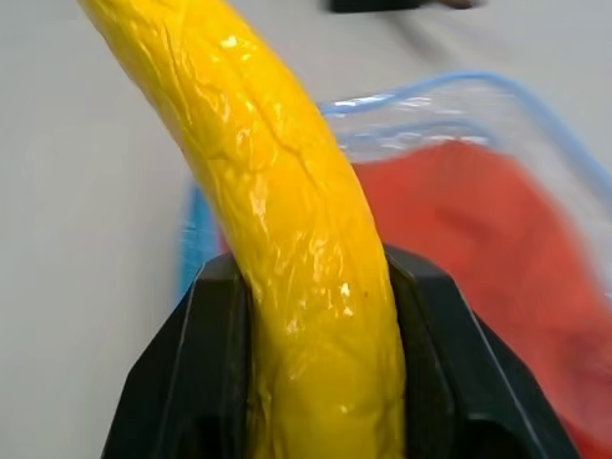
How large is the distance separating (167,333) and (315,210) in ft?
0.087

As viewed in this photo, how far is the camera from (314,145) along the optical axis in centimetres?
7.6

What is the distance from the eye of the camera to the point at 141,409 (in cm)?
5.7

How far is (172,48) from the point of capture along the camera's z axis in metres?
0.077

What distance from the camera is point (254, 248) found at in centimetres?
7.1

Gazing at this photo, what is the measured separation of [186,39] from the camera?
0.078 m

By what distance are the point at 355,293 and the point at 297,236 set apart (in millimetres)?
11

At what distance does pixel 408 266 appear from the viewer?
76 mm

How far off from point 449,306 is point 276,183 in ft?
0.096

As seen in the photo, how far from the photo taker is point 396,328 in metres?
0.071

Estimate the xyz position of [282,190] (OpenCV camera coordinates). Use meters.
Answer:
(-0.004, -0.006, 0.072)

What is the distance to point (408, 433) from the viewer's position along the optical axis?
0.066 m

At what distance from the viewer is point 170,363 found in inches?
2.34

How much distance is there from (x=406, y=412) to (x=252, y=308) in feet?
0.082

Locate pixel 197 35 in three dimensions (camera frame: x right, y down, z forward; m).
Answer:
(-0.018, -0.032, 0.078)

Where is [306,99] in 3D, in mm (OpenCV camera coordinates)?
(0, -22, 83)

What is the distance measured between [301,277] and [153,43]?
4.6cm
